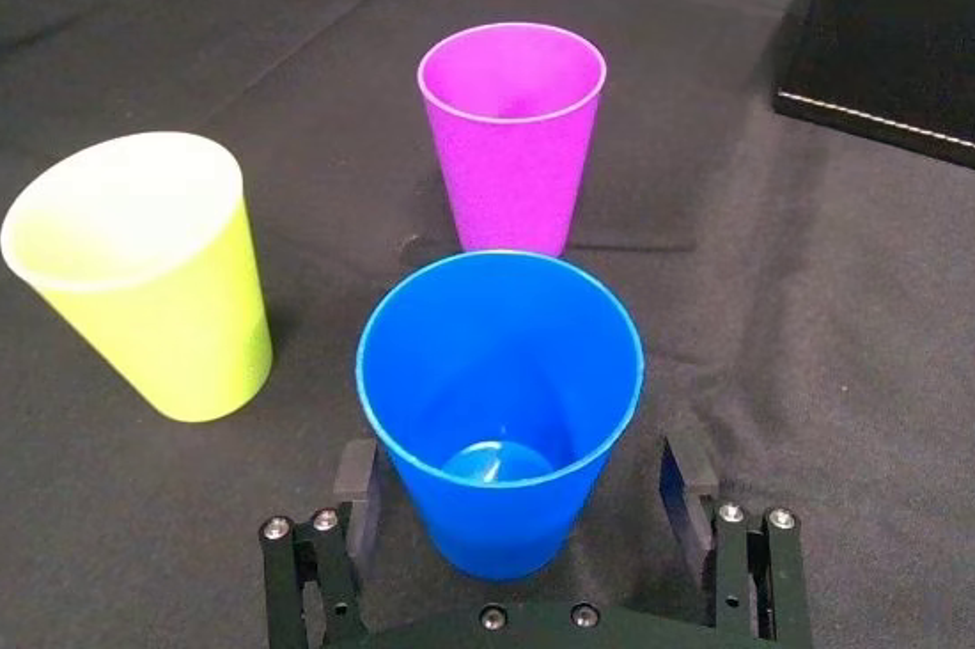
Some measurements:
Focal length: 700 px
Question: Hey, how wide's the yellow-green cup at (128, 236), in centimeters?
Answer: 6.0

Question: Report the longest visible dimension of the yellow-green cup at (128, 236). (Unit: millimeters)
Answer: 89

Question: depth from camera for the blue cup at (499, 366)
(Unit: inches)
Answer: 8.1

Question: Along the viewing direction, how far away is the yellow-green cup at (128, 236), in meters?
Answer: 0.224

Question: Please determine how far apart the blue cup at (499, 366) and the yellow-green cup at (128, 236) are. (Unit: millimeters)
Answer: 126

